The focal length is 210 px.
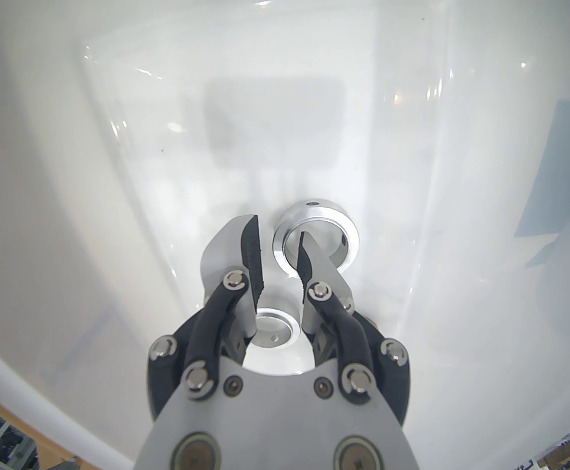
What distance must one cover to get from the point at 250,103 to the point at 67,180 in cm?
12.3

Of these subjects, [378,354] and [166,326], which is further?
[166,326]

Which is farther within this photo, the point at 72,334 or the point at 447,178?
the point at 72,334

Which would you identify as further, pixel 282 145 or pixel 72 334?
pixel 72 334

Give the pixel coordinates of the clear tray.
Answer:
(134,178)

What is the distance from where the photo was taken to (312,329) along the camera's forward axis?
0.085m

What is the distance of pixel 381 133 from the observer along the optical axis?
0.348 feet

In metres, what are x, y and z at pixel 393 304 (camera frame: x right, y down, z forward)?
(0.088, 0.051, 0.161)

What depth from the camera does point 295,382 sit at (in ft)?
0.194

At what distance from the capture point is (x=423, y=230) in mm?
131

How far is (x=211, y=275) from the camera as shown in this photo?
9.7 centimetres

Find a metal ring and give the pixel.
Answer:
[331, 214]

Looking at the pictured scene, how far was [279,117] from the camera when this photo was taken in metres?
0.105

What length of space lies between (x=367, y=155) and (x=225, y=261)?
0.091 m

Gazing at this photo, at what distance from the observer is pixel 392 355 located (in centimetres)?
7.0

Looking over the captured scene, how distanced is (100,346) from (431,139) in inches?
10.32

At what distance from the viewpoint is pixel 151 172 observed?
0.120 metres

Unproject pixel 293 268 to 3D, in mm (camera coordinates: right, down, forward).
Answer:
(10, 19, 132)

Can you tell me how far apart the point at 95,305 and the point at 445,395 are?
0.367 meters
